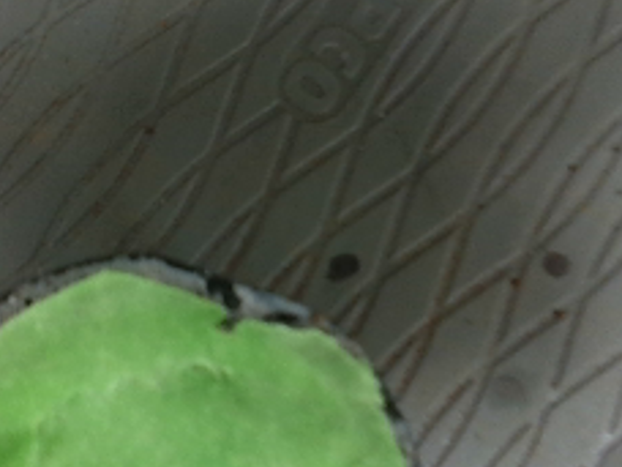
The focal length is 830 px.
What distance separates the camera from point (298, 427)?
8.1cm

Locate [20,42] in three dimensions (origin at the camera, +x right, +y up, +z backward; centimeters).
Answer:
(-4.1, 2.7, -11.7)

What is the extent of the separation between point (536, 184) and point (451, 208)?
0.042 ft

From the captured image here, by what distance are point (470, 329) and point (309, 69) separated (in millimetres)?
44

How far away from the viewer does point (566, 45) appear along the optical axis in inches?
4.85

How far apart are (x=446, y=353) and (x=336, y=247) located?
22 millimetres

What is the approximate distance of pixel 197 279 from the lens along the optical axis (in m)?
0.079

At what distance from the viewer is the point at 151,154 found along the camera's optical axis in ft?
0.387

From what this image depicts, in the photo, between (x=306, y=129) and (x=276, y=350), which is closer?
(x=276, y=350)

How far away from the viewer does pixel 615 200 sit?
123 millimetres

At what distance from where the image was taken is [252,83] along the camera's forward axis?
4.71 inches

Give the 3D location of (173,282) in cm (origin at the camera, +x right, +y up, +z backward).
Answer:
(-1.3, -0.5, -7.8)

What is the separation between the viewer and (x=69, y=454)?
8.4 centimetres

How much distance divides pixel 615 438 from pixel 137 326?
7.6 cm

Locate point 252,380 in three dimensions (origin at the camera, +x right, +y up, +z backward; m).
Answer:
(-0.006, -0.015, -0.083)

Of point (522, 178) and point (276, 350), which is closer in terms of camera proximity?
point (276, 350)

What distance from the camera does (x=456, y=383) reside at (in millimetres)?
120

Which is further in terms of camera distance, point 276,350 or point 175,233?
point 175,233

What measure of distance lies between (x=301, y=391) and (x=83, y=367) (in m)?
0.021

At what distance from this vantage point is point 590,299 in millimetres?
122
